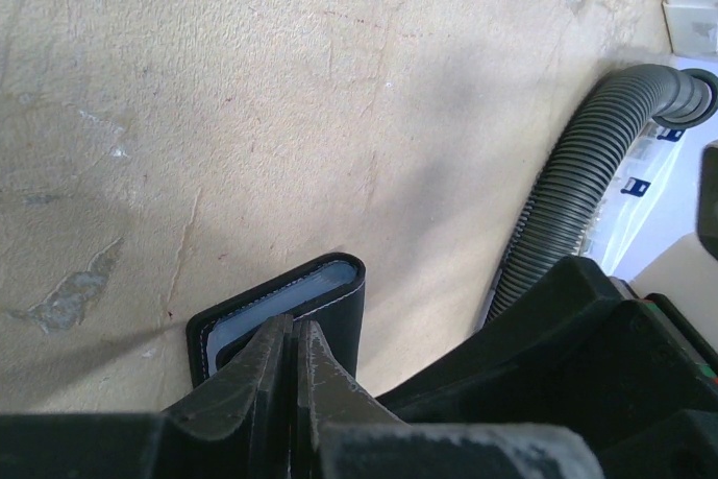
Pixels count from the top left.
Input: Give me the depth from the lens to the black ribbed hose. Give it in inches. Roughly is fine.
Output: About 14 inches.
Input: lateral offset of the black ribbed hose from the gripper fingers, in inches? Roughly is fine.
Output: 11 inches right.
